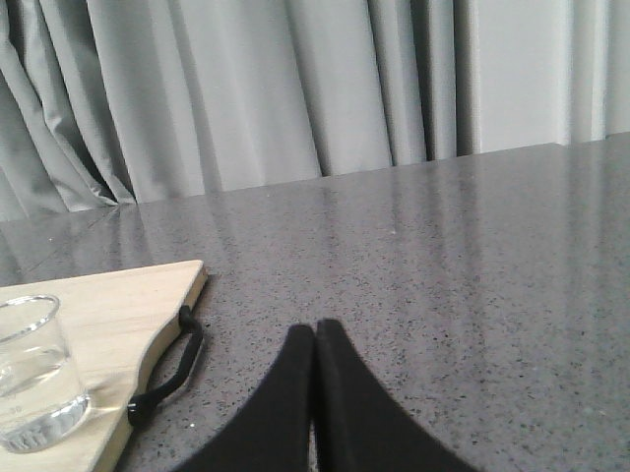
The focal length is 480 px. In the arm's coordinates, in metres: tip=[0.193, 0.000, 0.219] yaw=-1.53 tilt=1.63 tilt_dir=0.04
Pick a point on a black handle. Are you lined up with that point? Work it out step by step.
Black handle: pixel (143, 403)
Where the gripper would land if it went straight down: below the picture
Gap right in the picture: about -0.111 m
Gap up in the picture: about 0.121 m
Picture right, in the arm's axes = (cos(yaw), sin(yaw)) = (cos(-1.53), sin(-1.53)) = (0.041, -0.999)
Picture up, in the arm's axes = (-sin(yaw), cos(yaw)) = (0.999, 0.041)
Move = gap right * picture right + gap up * picture up = -0.111 * (0.041, -0.999) + 0.121 * (0.999, 0.041) = (0.116, 0.116) m
Goal = tip + move = (0.193, 0.000) + (0.116, 0.116) = (0.309, 0.116) m
Length of the move = sqrt(0.116^2 + 0.116^2) = 0.164 m
Lined up (within 0.02 m)? 0.164 >= 0.02, so no
